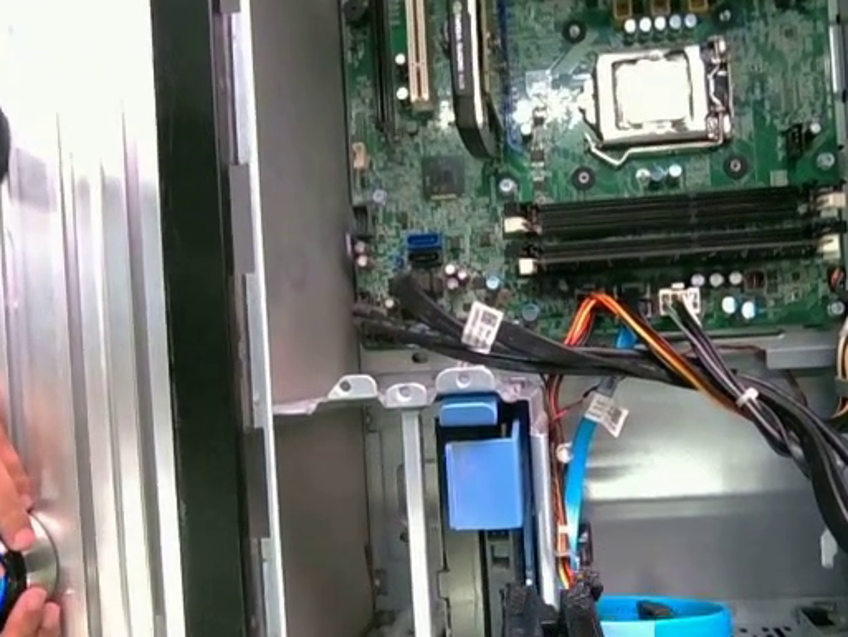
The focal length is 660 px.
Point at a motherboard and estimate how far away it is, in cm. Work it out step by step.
Pixel: (579, 123)
Opposite edges: (349, 145), (838, 145)
Apparent size = 838 - 349 = 489 px
Physical size ≈ 24.4 cm
Distance = focal length * physical size / apparent size = 660 * 24.4 / 489 = 32.9 cm
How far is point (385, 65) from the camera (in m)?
0.333
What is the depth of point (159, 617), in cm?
37.0
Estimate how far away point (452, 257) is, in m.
0.333
